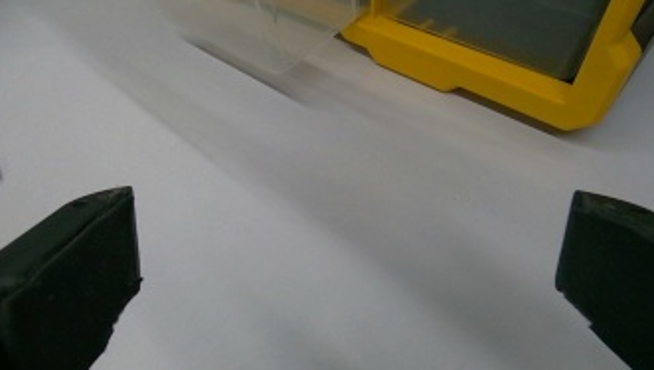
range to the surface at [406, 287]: 0.177 meters.
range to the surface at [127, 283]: 0.082 meters.
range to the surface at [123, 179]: 0.223 meters.
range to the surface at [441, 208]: 0.199 meters.
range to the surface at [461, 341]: 0.162 meters.
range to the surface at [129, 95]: 0.268 meters.
